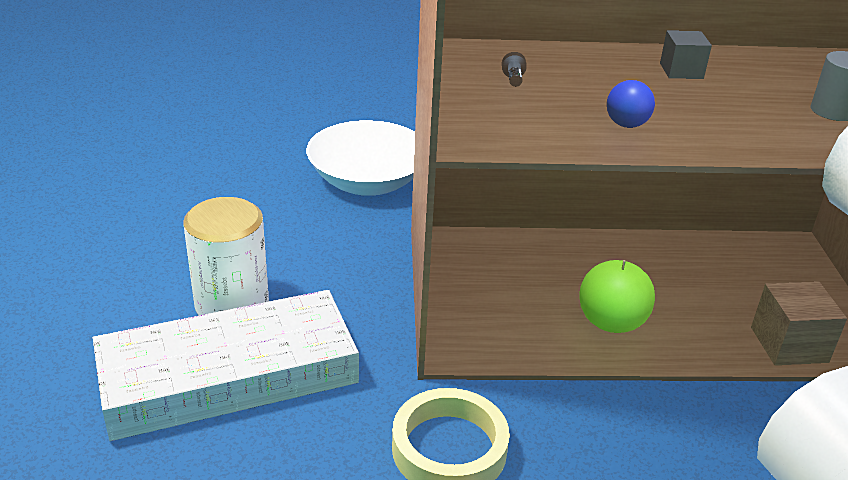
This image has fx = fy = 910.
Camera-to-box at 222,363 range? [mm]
800 mm
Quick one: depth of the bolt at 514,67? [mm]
823 mm
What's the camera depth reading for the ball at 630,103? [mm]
747 mm
